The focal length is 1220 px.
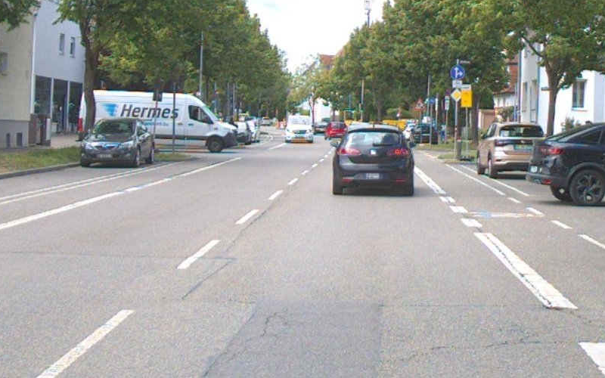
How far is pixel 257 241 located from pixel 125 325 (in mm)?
6342

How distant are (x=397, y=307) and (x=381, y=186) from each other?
14938 millimetres

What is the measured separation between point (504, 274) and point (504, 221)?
6.83m

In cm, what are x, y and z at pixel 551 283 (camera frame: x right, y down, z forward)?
(236, 85, 1150)

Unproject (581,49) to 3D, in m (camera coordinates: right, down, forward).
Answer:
(9.99, -4.76, 43.08)

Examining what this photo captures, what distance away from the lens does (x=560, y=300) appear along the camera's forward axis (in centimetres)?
1043

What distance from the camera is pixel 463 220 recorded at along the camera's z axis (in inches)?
746

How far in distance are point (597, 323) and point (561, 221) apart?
32.2 ft

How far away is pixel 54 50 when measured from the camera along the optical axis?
70969 millimetres

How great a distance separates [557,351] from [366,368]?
4.64 ft

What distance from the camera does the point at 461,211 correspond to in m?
21.0

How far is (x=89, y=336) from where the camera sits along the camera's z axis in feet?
29.0

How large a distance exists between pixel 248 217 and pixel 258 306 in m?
9.34

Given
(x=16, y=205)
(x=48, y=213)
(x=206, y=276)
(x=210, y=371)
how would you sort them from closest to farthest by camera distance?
1. (x=210, y=371)
2. (x=206, y=276)
3. (x=48, y=213)
4. (x=16, y=205)

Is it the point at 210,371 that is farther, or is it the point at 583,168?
the point at 583,168

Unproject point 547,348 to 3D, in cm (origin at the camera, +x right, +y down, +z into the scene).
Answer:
(168, 104, 834)

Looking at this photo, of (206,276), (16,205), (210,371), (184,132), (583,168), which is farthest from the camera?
(184,132)

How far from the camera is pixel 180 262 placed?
13203 millimetres

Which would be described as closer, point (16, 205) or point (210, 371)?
point (210, 371)

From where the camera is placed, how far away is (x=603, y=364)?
25.8 feet

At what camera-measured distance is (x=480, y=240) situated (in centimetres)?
1577

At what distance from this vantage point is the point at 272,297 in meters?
10.7

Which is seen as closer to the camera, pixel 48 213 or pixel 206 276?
pixel 206 276
